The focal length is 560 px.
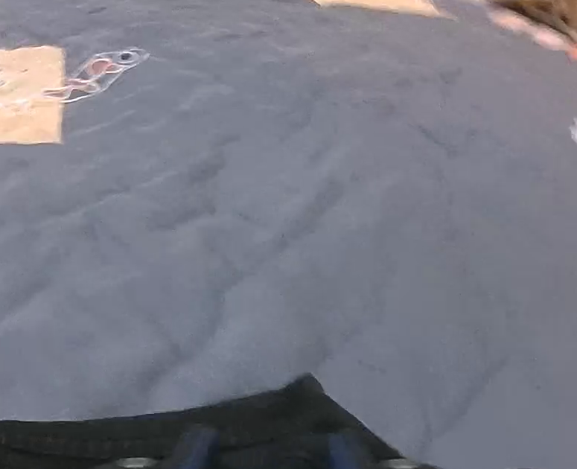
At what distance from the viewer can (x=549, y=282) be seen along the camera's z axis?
0.256 meters

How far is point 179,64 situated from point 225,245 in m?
0.236

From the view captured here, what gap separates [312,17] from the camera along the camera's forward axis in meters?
0.570

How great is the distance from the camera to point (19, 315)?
0.714 feet

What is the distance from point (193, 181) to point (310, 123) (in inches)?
3.82

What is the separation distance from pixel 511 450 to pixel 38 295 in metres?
0.206

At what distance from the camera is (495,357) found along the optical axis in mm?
217

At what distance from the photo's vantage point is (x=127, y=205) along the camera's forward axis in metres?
0.284

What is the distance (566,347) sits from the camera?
0.736 ft

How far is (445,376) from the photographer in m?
0.208

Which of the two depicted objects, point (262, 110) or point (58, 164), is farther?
point (262, 110)

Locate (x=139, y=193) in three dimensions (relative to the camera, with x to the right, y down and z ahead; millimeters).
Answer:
(-80, -23, 293)

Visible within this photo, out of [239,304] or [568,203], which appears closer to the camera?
[239,304]

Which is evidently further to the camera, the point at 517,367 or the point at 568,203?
the point at 568,203

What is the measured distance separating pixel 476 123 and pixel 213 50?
228 mm

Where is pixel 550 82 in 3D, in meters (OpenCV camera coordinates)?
(0.265, -0.162, 0.511)

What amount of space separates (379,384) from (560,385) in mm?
81

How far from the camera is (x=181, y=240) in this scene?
0.262 m

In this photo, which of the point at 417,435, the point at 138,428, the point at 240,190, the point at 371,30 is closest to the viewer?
the point at 138,428

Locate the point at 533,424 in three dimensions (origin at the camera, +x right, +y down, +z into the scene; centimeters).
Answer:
(9.6, 7.1, 19.2)

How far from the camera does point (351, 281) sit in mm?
243

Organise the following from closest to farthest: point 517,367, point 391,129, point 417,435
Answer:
point 417,435
point 517,367
point 391,129

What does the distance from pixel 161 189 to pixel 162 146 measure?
4.9cm
